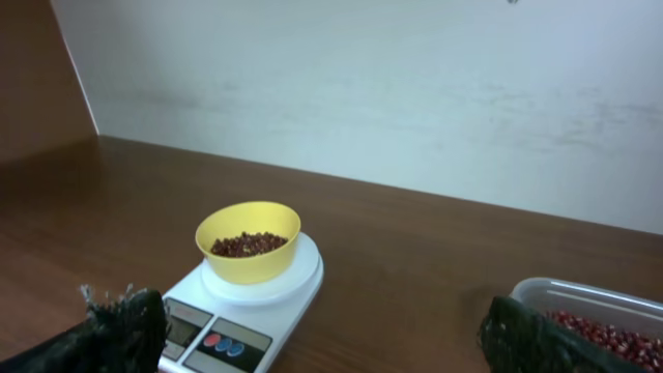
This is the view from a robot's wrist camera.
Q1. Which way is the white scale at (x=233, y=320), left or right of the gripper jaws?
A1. I'm going with left.

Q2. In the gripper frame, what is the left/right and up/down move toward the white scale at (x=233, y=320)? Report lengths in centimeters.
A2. To line the gripper up with the white scale at (x=233, y=320) in its own frame, it should move 10 centimeters to the left and 20 centimeters down.

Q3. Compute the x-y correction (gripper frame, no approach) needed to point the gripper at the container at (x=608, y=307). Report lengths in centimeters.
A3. The sideways and vertical offset from the gripper's axis to the container at (x=608, y=307) is 26 centimeters to the right and 16 centimeters down.

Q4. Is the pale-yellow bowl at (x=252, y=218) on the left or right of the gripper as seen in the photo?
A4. Should be left.

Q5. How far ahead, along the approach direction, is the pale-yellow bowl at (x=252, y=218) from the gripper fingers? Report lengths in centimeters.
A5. Estimated 32 centimeters.

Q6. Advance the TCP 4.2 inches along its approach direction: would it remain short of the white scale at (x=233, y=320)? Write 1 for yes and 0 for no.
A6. 1

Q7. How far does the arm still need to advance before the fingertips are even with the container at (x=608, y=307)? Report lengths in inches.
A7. About 6 inches along the axis.

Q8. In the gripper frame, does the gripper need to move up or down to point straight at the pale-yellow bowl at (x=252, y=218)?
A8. In gripper coordinates, the vertical direction toward the pale-yellow bowl at (x=252, y=218) is down.

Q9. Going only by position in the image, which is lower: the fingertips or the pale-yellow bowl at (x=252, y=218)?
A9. The fingertips are lower in the image.

